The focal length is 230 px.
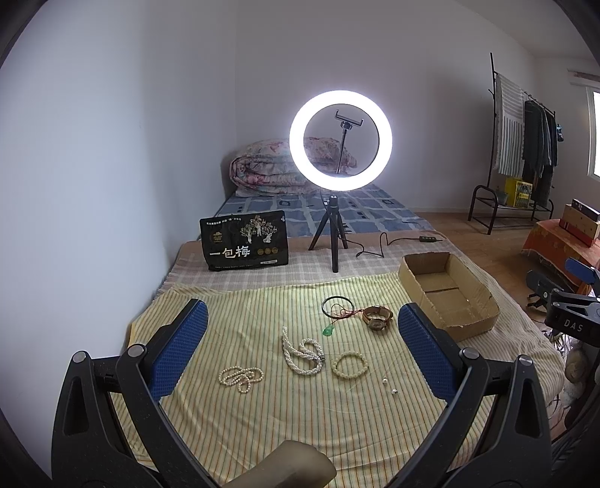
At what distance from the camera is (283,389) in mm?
308

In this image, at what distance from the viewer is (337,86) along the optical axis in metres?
1.474

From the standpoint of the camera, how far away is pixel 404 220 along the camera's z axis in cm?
98.8

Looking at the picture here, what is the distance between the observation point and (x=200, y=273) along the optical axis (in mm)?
598

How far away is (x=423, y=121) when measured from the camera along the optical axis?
1602 millimetres

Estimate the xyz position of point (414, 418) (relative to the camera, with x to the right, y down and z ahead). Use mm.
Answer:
(172, 274, 237)

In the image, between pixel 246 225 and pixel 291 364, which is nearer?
pixel 291 364

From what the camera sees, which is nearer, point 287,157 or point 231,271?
point 231,271

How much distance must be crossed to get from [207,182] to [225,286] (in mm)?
630

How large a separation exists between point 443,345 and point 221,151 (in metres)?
1.354

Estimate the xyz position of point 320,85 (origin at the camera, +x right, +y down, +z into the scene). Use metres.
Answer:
(0.151, -1.139, 1.467)

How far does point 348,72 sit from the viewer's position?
142.1 centimetres

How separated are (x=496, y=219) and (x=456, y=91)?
133.9 cm

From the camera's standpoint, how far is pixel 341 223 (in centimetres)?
66.4

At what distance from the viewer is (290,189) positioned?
1331 mm

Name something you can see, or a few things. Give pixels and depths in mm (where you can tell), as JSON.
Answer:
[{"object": "pale bead bracelet", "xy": [350, 363]}, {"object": "yellow striped cloth", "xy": [263, 420], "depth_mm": 256}, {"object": "black bangle", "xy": [338, 304]}, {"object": "tripod", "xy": [334, 219], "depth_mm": 624}, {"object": "thin pearl necklace", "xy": [241, 377]}, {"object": "thick twisted pearl strand", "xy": [303, 352]}]

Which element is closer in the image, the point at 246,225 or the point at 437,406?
the point at 437,406

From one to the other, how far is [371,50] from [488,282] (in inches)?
71.36
